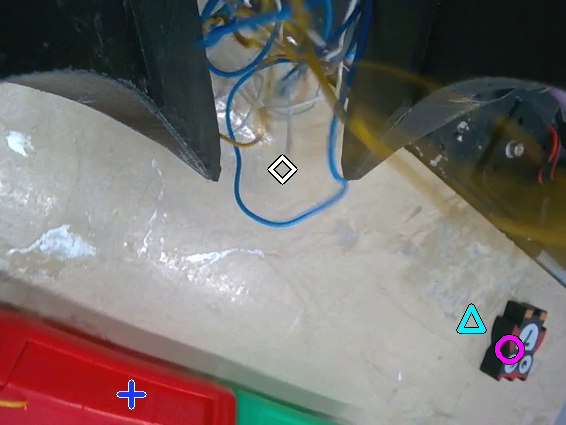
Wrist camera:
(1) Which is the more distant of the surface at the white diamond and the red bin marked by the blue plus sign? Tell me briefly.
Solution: The surface at the white diamond, by depth.
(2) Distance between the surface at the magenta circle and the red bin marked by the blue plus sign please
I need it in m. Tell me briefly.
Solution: roughly 0.316 m
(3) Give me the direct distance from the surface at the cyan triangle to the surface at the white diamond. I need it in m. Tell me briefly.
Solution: Straight line: 0.226 m.
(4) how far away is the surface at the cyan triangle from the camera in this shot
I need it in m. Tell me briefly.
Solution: That's 0.342 m.
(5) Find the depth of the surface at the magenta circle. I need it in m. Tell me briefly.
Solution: 0.347 m, roughly.
